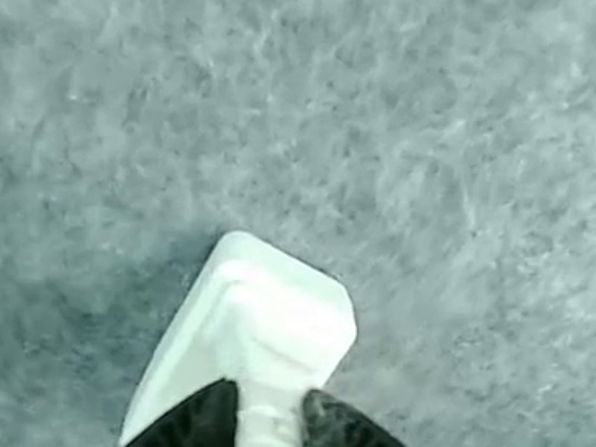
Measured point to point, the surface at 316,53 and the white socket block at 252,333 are 0.042 metres apart.
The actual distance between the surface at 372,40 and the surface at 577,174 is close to 0.042 metres.
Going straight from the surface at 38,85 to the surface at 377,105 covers 0.046 metres.
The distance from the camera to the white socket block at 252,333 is 0.113 metres.
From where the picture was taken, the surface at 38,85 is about 0.100 metres away.
